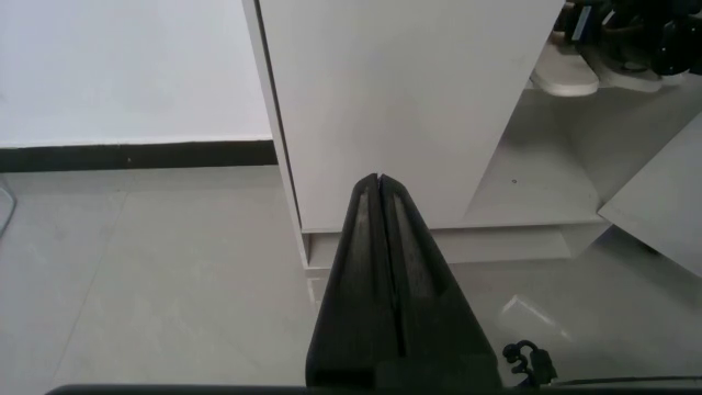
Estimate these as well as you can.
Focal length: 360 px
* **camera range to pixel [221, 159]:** 83.3 cm.
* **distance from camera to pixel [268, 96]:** 37.1 cm.
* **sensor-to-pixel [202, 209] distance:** 78.5 cm.
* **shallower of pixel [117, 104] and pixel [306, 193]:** Pixel [306, 193].
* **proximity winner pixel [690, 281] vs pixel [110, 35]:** Pixel [110, 35].
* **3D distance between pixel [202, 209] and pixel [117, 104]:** 26.2 cm.
